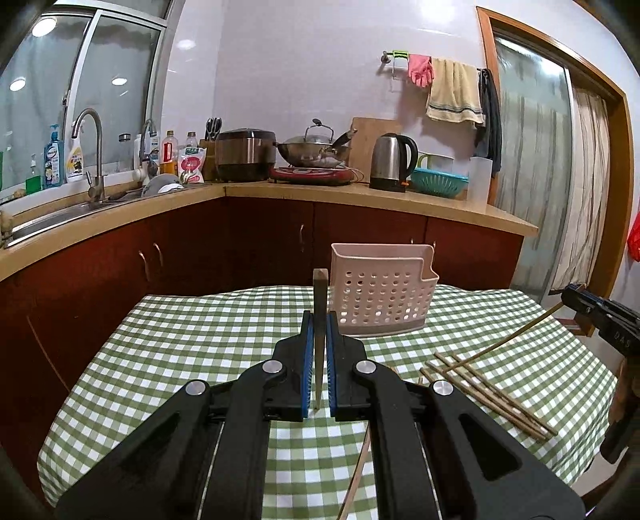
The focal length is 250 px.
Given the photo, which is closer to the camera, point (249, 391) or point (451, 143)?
point (249, 391)

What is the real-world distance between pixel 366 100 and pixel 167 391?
139.3 centimetres

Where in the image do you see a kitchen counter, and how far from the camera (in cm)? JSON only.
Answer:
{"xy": [360, 192], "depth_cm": 78.5}

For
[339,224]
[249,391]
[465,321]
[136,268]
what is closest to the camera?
[249,391]

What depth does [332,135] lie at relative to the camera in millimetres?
841

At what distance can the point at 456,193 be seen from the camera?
0.920 meters

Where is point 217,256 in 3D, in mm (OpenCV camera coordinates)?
(-392, -7, 885)

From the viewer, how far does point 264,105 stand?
1.242 meters

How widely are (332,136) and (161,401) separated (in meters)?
0.918

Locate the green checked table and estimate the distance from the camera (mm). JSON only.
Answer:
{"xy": [192, 343], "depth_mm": 346}

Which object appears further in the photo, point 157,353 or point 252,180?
point 252,180

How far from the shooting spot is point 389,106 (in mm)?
1071

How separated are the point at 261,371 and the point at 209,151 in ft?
4.076

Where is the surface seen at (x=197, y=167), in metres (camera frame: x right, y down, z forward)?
(-0.567, -0.420, 0.984)

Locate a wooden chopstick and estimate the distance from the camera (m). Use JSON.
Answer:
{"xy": [320, 296], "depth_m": 0.110}

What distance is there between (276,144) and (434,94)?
0.806 metres

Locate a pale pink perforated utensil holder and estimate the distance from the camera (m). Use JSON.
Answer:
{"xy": [383, 296], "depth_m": 0.374}

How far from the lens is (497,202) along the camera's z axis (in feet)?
4.142

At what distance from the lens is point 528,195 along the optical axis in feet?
3.849

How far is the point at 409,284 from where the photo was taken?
373mm

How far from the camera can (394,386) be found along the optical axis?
63 millimetres
